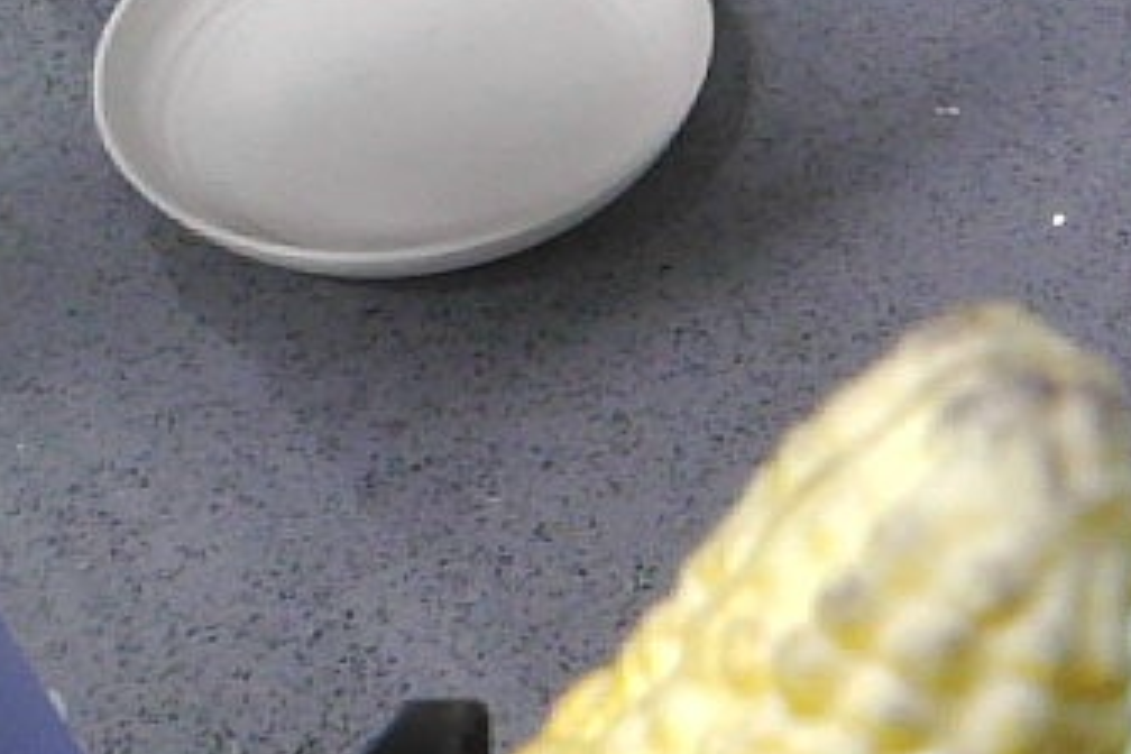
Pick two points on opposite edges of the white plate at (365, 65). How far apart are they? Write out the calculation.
Real span: about 19.2 cm
Edges: (95, 65), (705, 65)
Span in pixels = 705 - 95 = 610 px
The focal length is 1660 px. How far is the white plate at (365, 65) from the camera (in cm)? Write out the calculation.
Depth = focal length * real span / span in pixels = 1660 * 19.2 / 610 = 52.2 cm
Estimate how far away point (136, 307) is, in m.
0.500
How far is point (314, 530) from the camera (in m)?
0.446
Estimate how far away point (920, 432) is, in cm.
8.0
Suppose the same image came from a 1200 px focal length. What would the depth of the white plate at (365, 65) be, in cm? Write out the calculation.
Depth = focal length * real span / span in pixels = 1200 * 19.2 / 610 = 37.8 cm
